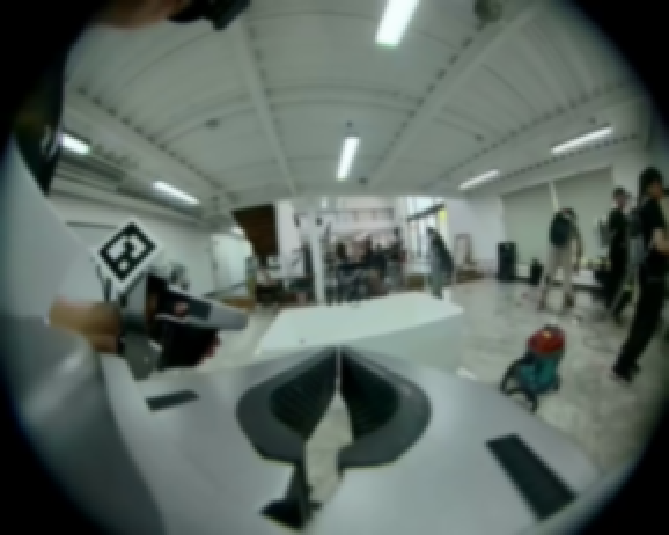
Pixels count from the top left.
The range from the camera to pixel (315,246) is 4.1 m.
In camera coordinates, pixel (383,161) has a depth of 2.8 m.
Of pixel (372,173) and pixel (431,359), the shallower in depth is pixel (431,359).
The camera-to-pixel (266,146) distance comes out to 2.1 m.
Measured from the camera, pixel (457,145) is 2.1 m away.
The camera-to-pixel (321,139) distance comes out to 2.2 m.
